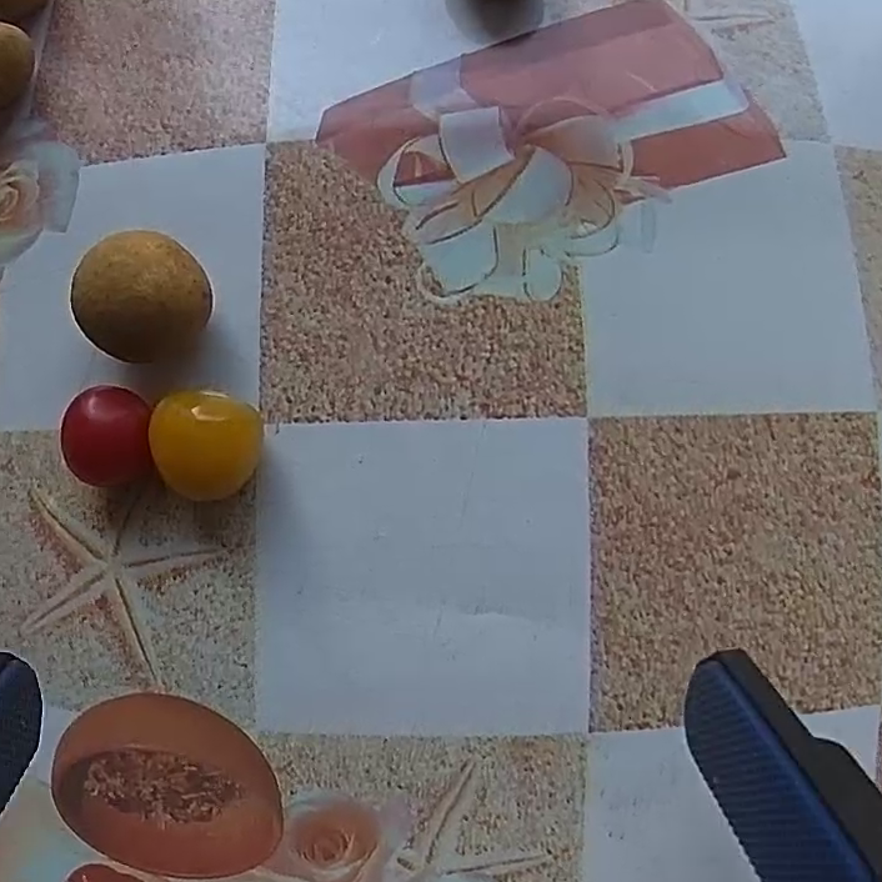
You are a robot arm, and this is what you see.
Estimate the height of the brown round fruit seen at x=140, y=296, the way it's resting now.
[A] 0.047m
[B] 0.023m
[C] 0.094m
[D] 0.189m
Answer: B
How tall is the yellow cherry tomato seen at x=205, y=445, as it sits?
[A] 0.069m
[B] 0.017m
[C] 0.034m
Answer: B
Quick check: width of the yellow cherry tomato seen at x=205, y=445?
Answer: 0.021m
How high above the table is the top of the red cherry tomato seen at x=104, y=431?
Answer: 0.016m
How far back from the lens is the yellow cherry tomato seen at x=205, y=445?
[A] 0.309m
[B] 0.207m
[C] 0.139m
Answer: C
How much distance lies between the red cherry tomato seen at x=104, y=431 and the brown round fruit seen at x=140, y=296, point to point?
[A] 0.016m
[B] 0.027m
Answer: B
